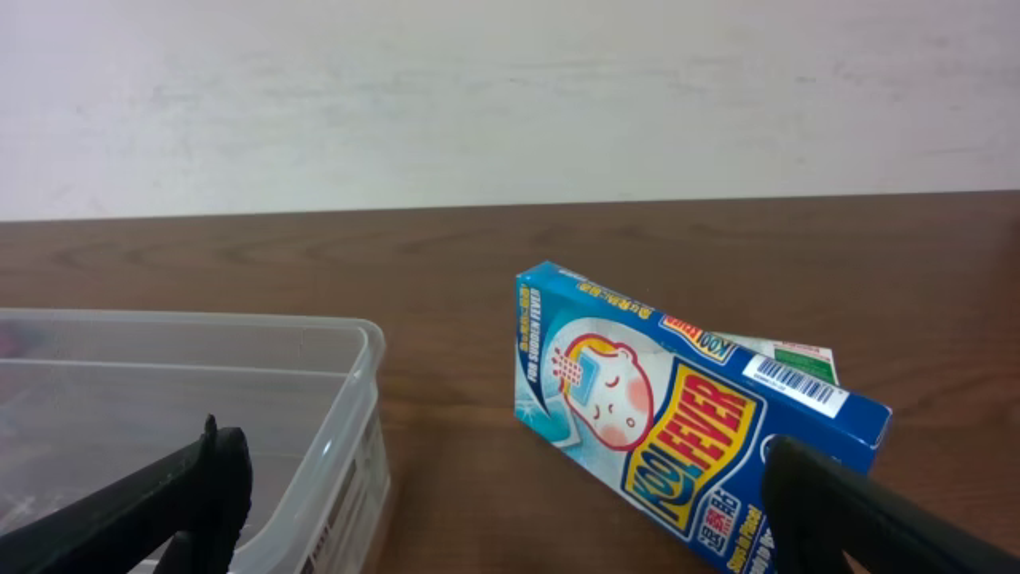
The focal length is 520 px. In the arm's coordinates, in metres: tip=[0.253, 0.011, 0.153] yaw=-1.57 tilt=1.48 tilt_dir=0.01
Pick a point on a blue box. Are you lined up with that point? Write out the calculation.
Blue box: at (663, 405)
Where the gripper would land, going straight down: below the image
Error right in the image ≈ 0.061 m
Error up in the image ≈ 0.109 m
Image right, in the arm's axes = (cos(yaw), sin(yaw)) = (cos(-1.57), sin(-1.57)) = (0.001, -1.000)
Image up, in the arm's axes = (-sin(yaw), cos(yaw)) = (1.000, 0.001)
Move = error right * image right + error up * image up = 0.061 * (0.001, -1.000) + 0.109 * (1.000, 0.001) = (0.109, -0.061) m
New position = tip + move = (0.253, 0.011) + (0.109, -0.061) = (0.362, -0.050) m
Length of the move = sqrt(0.109^2 + (-0.061)^2) = 0.125 m
Lined up (within 0.02 m)? 0.125 >= 0.02, so no
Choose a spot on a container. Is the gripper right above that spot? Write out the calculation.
Container: at (115, 375)
Where the gripper would land, going straight down: below the image
Error right in the image ≈ -0.221 m
Error up in the image ≈ 0.147 m
Image right, in the arm's axes = (cos(yaw), sin(yaw)) = (cos(-1.57), sin(-1.57)) = (0.001, -1.000)
Image up, in the arm's axes = (-sin(yaw), cos(yaw)) = (1.000, 0.001)
Move = error right * image right + error up * image up = -0.221 * (0.001, -1.000) + 0.147 * (1.000, 0.001) = (0.147, 0.221) m
New position = tip + move = (0.253, 0.011) + (0.147, 0.221) = (0.400, 0.232) m
Length of the move = sqrt(0.147^2 + 0.221^2) = 0.265 m
Lined up (within 0.02 m)? 0.265 >= 0.02, so no
